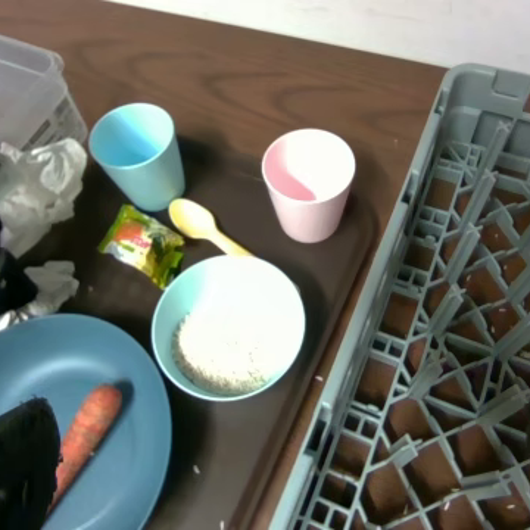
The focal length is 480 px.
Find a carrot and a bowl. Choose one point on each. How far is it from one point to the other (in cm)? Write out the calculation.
Carrot: at (99, 410), depth: about 36.8 cm
Bowl: at (233, 286), depth: about 41.2 cm
Gap in the image plane: about 13.7 cm
Depth gap = 41.2 - 36.8 = 4.4 cm
Total distance = sqrt(gap in the image plane^2 + depth gap^2) = sqrt(13.7^2 + 4.4^2) = 14.4 cm
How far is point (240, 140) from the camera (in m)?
0.526
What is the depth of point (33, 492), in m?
0.086
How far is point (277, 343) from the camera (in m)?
0.397
